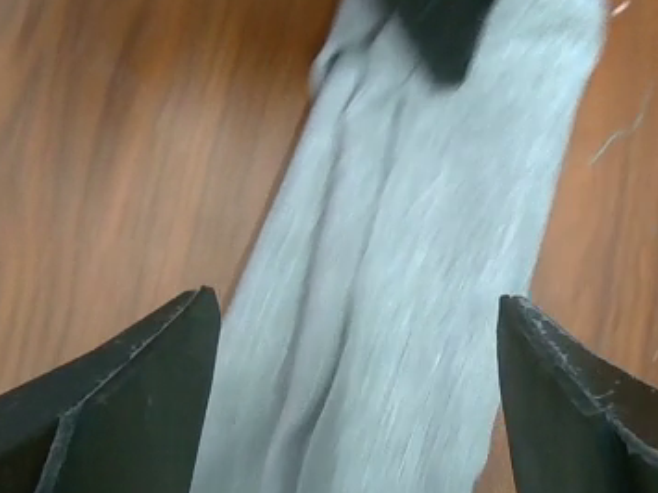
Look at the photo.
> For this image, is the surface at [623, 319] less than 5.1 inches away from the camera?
no
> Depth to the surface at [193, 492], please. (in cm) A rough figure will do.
23 centimetres or so.
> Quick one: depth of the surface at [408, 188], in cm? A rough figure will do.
Approximately 25 centimetres.
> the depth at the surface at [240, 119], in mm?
Depth: 252 millimetres.
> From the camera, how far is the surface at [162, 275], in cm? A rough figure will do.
24 centimetres.
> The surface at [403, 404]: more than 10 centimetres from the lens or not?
yes
